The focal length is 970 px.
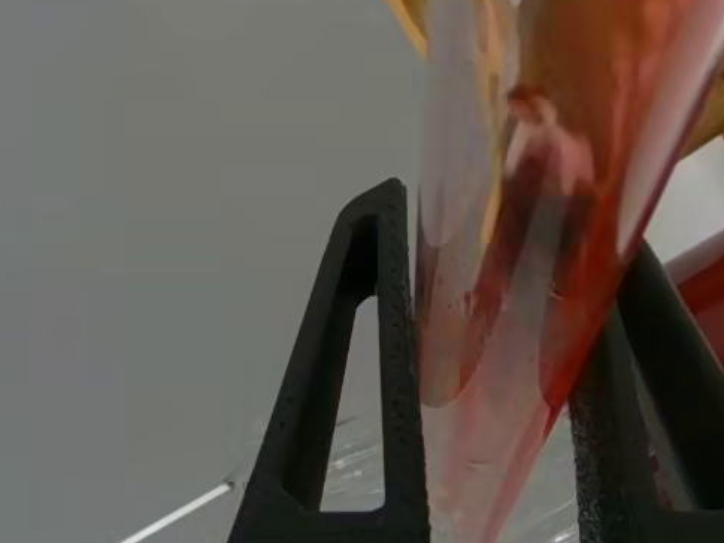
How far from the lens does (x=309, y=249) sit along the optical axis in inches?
16.75

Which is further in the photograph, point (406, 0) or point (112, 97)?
point (112, 97)

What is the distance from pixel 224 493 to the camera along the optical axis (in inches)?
16.15

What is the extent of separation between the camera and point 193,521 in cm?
40.8

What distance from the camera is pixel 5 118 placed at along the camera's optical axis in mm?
424

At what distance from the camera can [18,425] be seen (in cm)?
40.8

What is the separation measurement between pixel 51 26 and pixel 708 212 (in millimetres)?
291

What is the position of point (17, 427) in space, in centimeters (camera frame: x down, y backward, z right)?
(6.5, -40.8, -14.3)

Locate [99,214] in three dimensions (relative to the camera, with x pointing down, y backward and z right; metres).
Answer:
(-0.025, -0.421, -0.113)

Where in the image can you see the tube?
(606, 15)

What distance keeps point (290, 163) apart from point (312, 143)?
1.3 centimetres

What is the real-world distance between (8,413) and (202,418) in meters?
0.08

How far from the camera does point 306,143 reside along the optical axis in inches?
16.99

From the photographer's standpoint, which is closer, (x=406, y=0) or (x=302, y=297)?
(x=406, y=0)

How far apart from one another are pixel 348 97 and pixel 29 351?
0.580 ft

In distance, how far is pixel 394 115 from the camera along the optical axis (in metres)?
0.44

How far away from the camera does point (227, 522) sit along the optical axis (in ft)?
1.34
